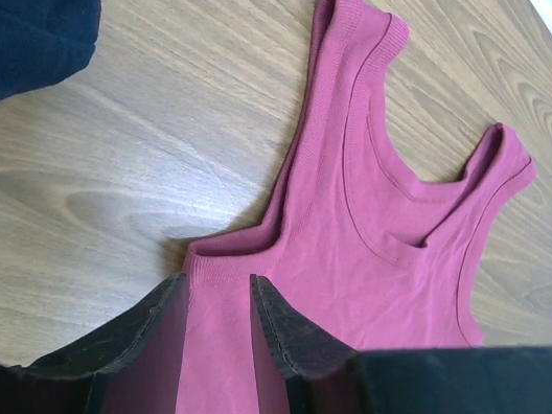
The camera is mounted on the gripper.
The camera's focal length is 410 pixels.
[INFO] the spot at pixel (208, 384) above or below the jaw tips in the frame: below
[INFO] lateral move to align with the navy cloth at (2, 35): left by 5.7cm
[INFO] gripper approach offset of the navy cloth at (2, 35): 3.0cm
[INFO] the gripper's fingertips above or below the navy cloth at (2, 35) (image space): below
